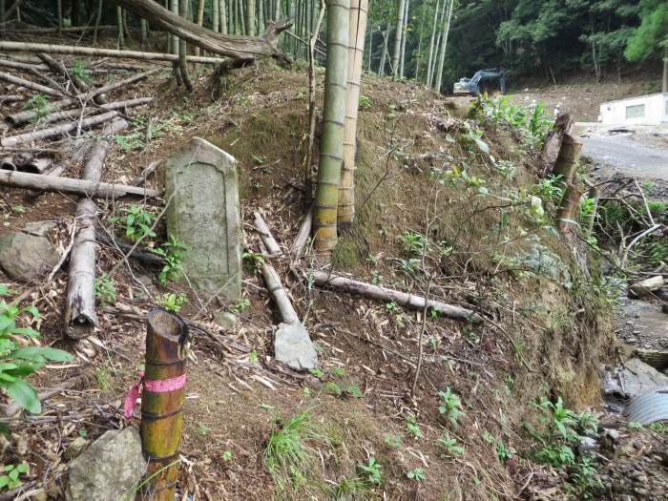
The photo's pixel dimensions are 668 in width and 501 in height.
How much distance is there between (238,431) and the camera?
2.17 metres

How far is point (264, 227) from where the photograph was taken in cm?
383

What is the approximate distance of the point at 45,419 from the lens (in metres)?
1.79

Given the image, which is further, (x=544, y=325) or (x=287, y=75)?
(x=287, y=75)

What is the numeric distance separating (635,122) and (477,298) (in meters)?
19.6

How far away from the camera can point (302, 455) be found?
221 cm

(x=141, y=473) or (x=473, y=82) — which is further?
(x=473, y=82)

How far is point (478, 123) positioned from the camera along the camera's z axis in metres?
5.42

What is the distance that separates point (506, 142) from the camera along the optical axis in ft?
17.5

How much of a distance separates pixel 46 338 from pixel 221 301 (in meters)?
1.13

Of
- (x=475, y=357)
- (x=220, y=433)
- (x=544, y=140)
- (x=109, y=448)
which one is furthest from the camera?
(x=544, y=140)

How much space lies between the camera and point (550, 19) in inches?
979

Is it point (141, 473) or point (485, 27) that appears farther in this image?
point (485, 27)

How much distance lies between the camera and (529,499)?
288 cm

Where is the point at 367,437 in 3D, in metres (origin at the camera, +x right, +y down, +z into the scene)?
(0.19, 1.07, 2.56)

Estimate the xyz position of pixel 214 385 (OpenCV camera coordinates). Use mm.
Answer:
(-667, 750, 2494)

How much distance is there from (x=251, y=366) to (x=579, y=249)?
156 inches

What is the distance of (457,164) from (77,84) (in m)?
5.55

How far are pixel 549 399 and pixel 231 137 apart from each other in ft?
12.4

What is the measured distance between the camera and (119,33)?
1088cm

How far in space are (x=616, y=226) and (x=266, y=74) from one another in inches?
248

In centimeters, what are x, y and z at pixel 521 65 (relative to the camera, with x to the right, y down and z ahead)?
(1196, -1181, 2856)

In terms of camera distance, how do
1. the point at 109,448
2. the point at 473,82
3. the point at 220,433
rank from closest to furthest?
1. the point at 109,448
2. the point at 220,433
3. the point at 473,82
